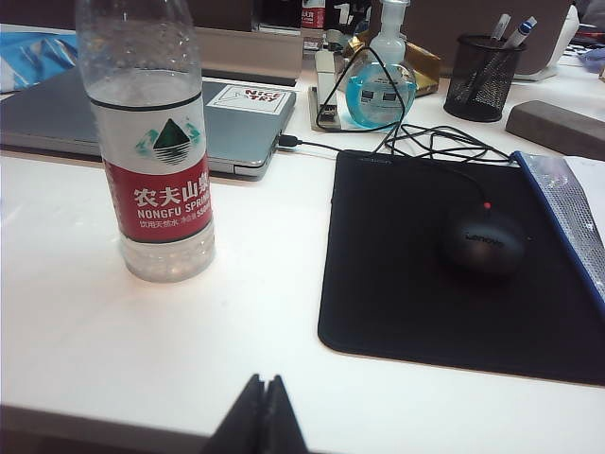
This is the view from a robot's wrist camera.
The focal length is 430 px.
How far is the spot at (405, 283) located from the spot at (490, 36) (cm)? 47.4 cm
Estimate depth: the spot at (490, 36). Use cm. 61.6 cm
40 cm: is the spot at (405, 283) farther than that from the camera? No
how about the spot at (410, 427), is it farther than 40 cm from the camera No
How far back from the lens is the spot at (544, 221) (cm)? 39.2 cm
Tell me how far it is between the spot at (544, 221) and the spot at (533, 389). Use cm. 19.2 cm
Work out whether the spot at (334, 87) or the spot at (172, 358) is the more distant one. The spot at (334, 87)
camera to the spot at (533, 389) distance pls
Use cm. 25.0 cm
